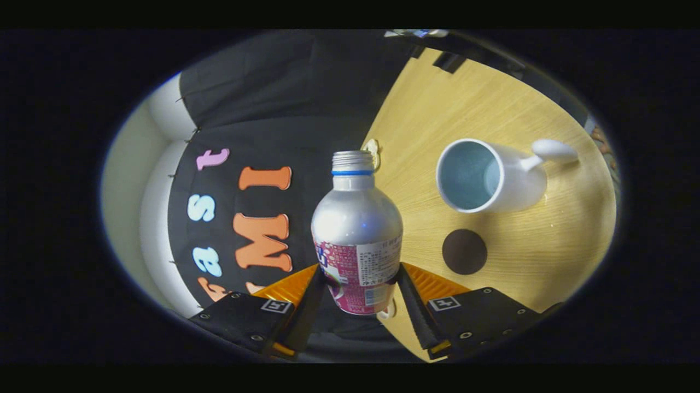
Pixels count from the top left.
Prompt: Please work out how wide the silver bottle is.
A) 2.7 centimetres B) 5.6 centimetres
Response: B) 5.6 centimetres

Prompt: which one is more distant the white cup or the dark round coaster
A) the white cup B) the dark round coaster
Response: B) the dark round coaster

